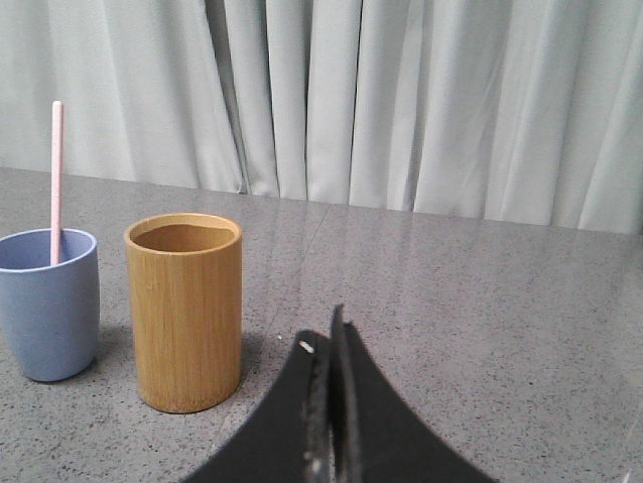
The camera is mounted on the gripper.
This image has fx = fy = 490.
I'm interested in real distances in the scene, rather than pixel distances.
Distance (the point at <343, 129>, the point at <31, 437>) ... 59.1 cm.
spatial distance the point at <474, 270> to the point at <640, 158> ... 33.3 cm.
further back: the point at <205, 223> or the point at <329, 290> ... The point at <329, 290>.
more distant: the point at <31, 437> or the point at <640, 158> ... The point at <640, 158>.
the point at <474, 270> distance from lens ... 63.0 cm.
